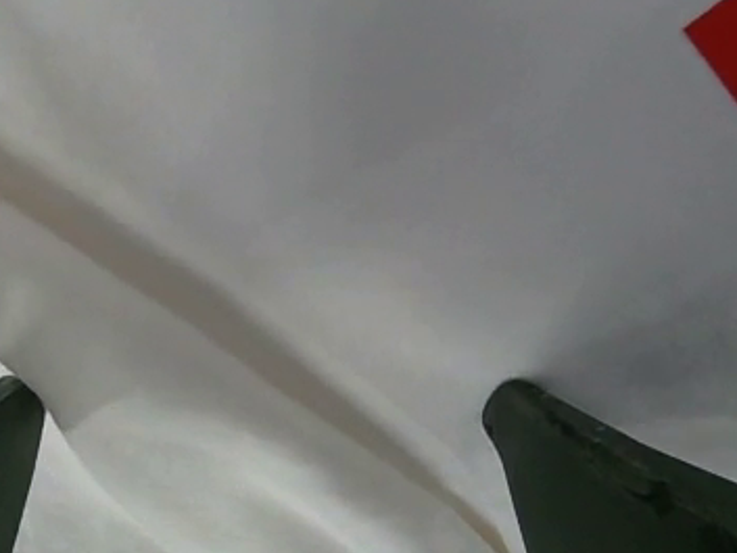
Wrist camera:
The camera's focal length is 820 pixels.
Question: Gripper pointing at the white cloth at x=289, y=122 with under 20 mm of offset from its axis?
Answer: No.

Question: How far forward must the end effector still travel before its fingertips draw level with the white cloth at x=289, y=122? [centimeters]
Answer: Approximately 1.8 cm.

